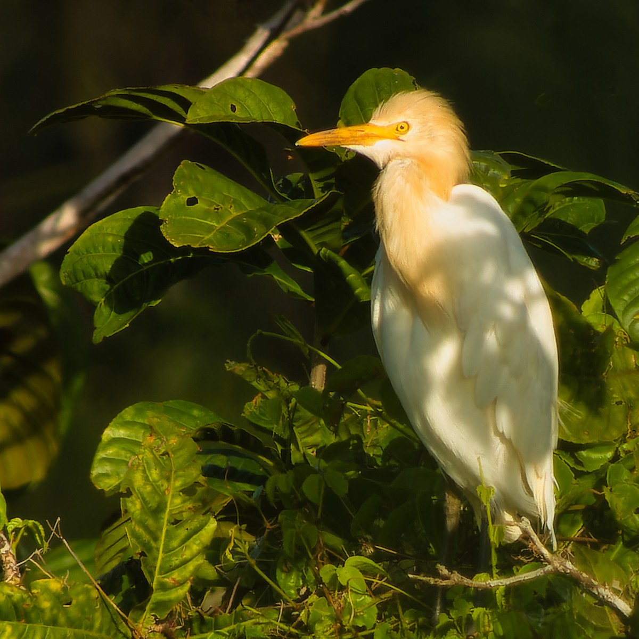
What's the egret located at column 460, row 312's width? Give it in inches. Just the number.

6.2

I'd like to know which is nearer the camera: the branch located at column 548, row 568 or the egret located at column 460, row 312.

branch

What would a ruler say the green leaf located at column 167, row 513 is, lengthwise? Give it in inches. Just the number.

6.0

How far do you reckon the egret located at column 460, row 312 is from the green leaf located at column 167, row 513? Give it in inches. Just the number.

13.3

